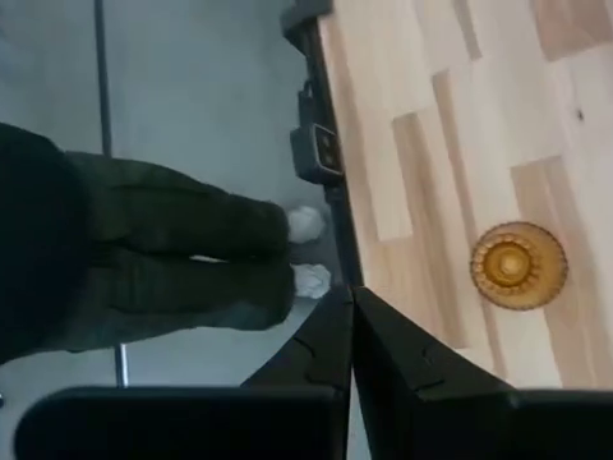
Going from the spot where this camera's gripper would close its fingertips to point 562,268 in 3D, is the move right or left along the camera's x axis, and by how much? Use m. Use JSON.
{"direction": "right", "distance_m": 0.177}

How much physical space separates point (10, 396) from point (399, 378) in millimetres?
2478

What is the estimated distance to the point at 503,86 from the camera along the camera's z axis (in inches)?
13.52

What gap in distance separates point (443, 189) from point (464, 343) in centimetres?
13.1

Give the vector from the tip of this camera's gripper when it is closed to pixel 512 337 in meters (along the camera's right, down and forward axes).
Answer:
(0.151, 0.066, 0.216)

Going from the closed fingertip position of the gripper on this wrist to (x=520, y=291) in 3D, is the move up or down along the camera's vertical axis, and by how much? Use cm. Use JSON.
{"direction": "down", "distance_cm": 2.6}

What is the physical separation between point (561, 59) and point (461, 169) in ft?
0.365

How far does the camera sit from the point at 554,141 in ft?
1.053

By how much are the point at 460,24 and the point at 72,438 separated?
0.418 metres

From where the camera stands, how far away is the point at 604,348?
0.294m

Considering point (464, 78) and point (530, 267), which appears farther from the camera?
point (464, 78)

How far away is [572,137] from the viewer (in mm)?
315

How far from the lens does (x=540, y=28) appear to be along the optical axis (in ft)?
1.089

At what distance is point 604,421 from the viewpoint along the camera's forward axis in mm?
35

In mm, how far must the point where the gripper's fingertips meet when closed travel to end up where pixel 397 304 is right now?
278

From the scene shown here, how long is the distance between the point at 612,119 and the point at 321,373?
34.6 centimetres

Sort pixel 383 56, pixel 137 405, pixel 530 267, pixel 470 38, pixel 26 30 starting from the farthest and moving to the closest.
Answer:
pixel 26 30 → pixel 383 56 → pixel 470 38 → pixel 530 267 → pixel 137 405

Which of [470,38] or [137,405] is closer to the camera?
[137,405]

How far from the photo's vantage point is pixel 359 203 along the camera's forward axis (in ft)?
1.315

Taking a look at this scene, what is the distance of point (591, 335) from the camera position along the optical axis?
0.298 m

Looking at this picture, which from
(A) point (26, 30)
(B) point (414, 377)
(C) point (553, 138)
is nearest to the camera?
(B) point (414, 377)

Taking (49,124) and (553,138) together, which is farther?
(49,124)

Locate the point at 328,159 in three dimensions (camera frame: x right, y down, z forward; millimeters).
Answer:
(21, -65, 383)

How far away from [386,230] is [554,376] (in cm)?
17.6

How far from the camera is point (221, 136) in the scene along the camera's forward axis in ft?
5.304

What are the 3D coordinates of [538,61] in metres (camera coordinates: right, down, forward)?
(0.187, -0.136, 0.331)

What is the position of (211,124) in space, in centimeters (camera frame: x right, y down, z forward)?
(-37.8, -41.8, 165.4)
